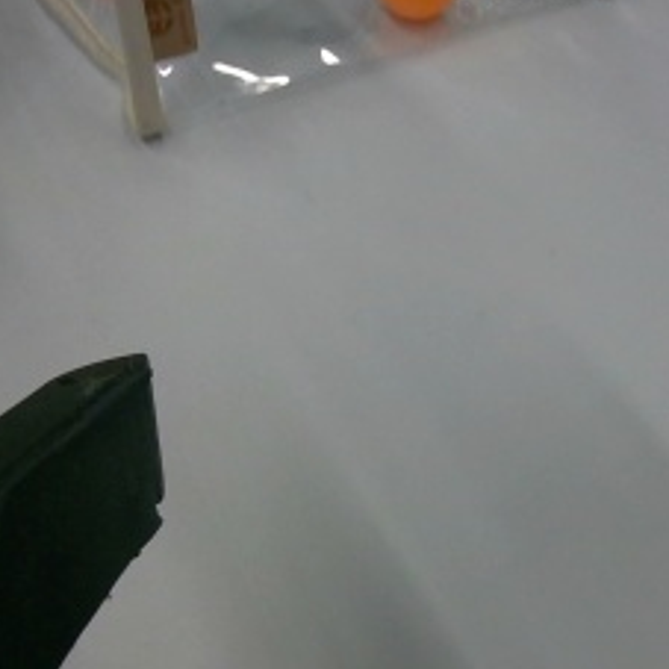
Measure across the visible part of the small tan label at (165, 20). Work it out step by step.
Physical size ≈ 1.6 cm
Endpoints: (147, 24), (194, 16)
Size in pixels = √((194 - 147)² + (24 - 16)²) = 48 px
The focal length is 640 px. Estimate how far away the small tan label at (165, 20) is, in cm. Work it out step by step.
Distance from the camera = focal length · physical size / size in pixels = 640 · 1.6 / 48 = 21.3 cm
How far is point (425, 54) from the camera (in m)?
0.291
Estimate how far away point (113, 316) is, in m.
0.204
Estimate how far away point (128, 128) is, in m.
0.250
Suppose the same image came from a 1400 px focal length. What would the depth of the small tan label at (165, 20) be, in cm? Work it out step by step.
Distance from the camera = focal length · physical size / size in pixels = 1400 · 1.6 / 48 = 46.7 cm
